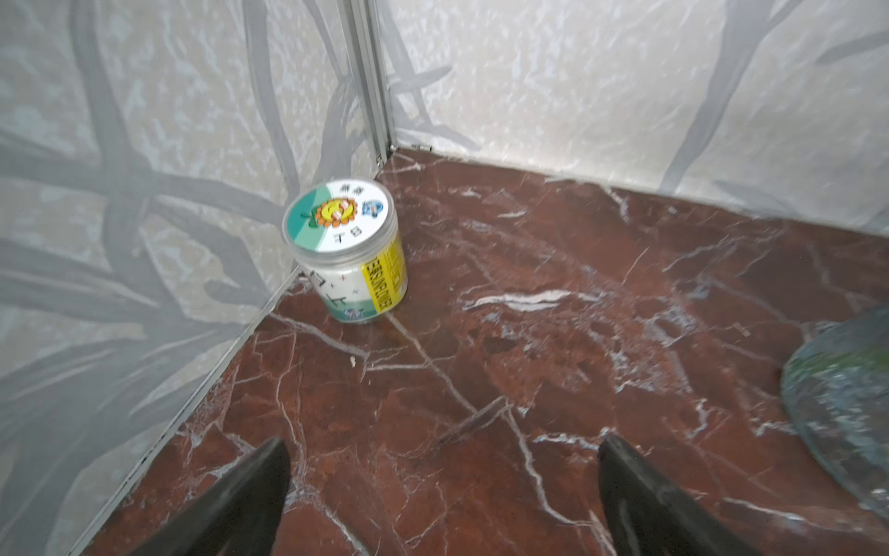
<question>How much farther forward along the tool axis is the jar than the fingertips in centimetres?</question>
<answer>13.6 cm.</answer>
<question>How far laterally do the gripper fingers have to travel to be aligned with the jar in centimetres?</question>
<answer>6.7 cm to the left.</answer>
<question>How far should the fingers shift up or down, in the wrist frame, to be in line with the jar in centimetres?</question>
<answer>0.7 cm up.</answer>
